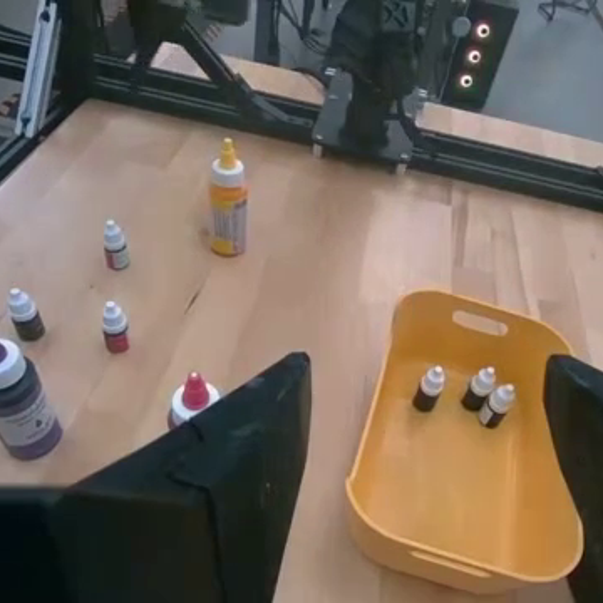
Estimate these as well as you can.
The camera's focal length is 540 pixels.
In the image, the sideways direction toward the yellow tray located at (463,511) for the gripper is right.
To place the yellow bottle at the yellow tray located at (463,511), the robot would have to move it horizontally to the right in the image.
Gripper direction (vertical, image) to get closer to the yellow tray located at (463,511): down.
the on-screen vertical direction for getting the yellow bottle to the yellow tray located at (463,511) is down
